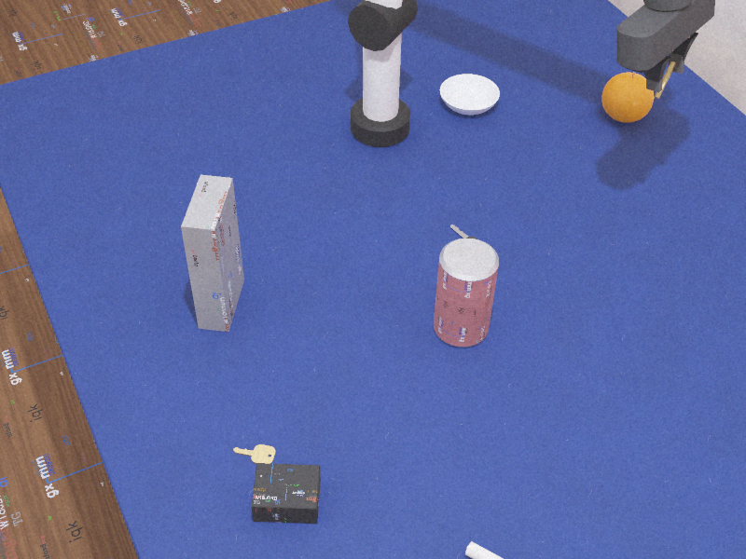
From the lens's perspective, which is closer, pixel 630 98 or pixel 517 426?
pixel 517 426

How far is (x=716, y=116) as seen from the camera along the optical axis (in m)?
1.49

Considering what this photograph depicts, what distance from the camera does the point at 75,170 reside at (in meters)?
1.39

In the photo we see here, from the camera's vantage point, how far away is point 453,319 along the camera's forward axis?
1145 millimetres

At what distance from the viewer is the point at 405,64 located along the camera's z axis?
5.137ft

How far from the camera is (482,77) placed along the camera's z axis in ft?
4.93

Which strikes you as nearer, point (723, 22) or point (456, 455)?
point (456, 455)

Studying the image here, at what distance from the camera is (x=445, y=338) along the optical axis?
1.18 metres

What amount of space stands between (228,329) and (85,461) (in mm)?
808

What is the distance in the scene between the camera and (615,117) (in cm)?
145.5

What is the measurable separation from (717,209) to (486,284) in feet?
1.41

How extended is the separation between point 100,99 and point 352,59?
38.8 centimetres

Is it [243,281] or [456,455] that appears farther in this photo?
[243,281]

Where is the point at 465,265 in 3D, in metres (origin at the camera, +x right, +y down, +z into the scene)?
(0.102, -0.016, 1.105)

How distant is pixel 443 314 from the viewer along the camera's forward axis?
115.2 centimetres

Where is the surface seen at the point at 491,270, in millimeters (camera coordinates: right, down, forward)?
(130, -10, 1102)

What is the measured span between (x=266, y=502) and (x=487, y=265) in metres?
0.35
